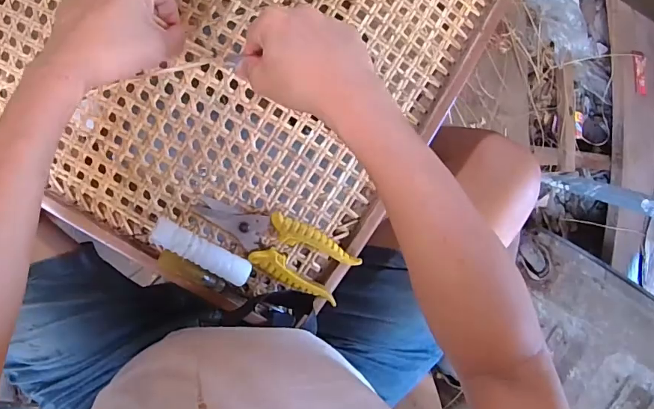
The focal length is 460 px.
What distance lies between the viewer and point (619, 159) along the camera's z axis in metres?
1.234

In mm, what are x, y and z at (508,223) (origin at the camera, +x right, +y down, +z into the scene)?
(198, 18, 471)

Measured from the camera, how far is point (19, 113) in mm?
237

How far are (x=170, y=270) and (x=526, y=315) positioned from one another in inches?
12.63

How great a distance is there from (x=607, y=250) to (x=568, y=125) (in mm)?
412

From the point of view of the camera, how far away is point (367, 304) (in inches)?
19.48

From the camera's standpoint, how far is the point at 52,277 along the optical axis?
38.9 cm

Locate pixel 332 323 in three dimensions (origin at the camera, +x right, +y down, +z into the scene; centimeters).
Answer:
(0.8, 12.9, 49.0)

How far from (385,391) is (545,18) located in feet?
3.938

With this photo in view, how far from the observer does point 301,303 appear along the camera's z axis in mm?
477

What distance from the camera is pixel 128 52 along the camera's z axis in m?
0.292

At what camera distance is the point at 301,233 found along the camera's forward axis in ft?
1.442

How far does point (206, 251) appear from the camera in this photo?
1.367ft

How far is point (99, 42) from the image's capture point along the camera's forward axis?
269 millimetres

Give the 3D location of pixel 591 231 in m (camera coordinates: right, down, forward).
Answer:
(0.911, 0.075, 1.379)
